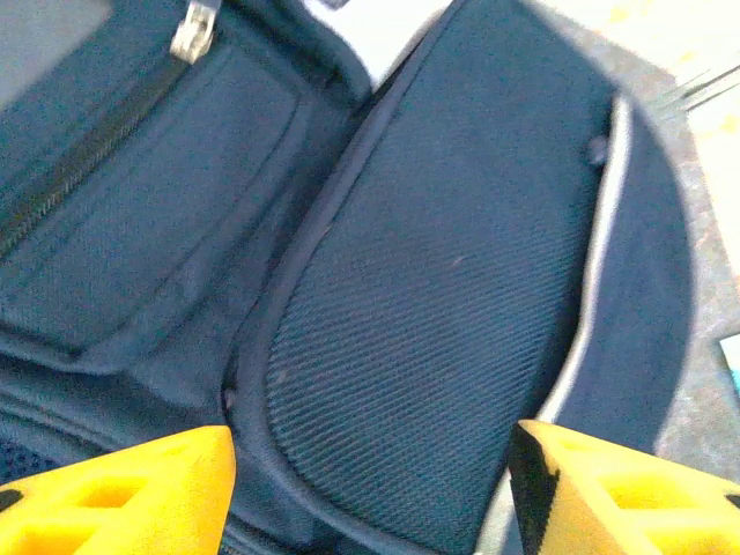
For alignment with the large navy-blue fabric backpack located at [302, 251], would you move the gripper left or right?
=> left
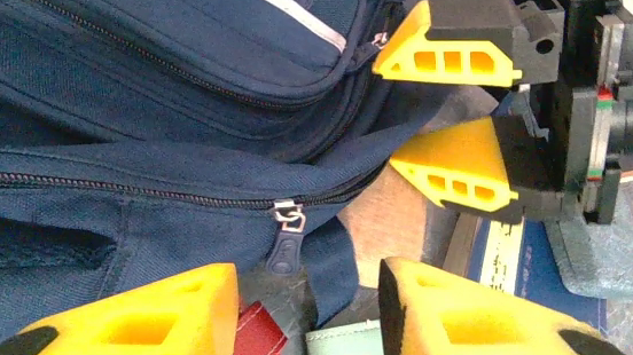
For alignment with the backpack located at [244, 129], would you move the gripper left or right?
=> left
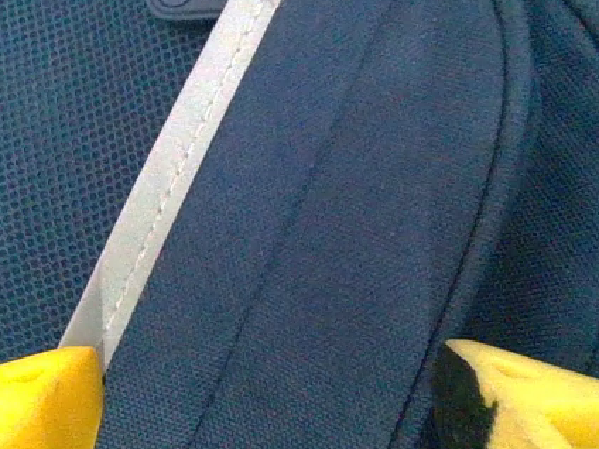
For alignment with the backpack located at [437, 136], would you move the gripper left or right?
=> right
